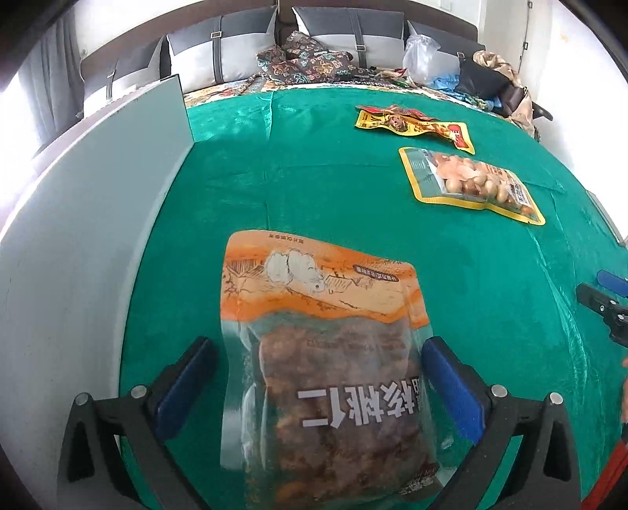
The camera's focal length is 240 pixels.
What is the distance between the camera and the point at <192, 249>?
~14.8 cm

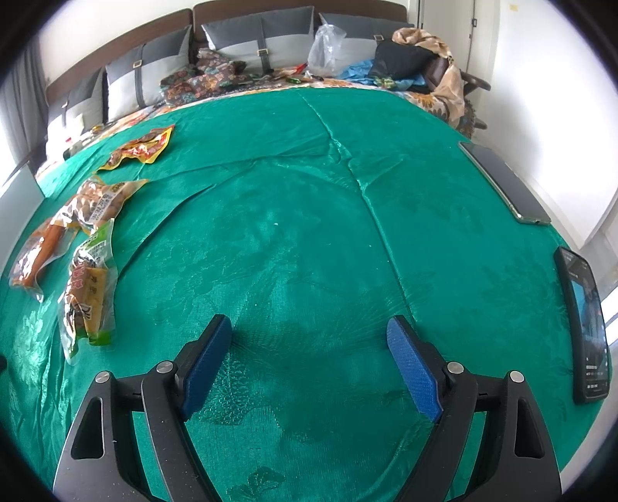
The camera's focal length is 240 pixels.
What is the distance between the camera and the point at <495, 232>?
~16.3 cm

